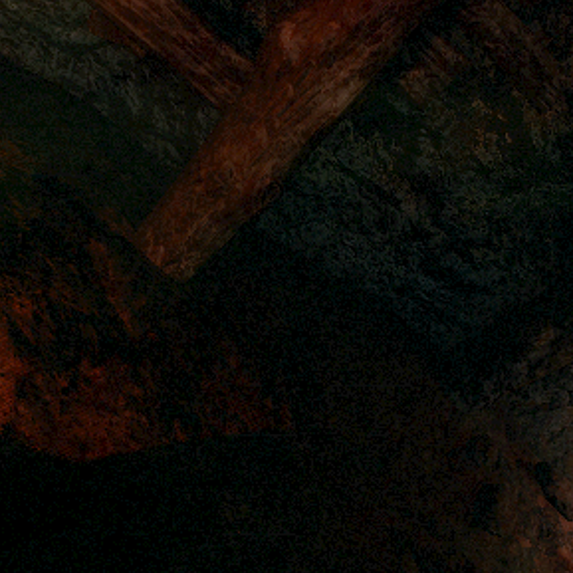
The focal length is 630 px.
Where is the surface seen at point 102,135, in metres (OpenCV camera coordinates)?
(-1.00, -0.79, 3.39)

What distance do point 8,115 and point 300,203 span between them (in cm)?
154

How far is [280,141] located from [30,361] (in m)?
1.20

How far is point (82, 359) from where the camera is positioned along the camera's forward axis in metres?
2.10

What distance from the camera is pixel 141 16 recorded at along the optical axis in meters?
2.45

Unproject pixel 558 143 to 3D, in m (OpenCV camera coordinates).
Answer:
(1.31, -0.68, 3.24)

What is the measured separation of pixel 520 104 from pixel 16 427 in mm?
2659

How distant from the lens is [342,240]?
12.0 ft

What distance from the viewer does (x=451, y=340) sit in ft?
13.0

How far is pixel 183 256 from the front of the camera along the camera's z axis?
8.96 ft

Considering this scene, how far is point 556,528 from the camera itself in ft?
11.8

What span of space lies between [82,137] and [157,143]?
0.44 metres

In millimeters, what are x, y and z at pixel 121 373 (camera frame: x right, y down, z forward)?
(-588, 315, 2193)

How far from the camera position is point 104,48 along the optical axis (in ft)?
11.1

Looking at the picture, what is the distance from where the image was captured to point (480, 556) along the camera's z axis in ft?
10.3

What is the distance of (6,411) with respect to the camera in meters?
1.83
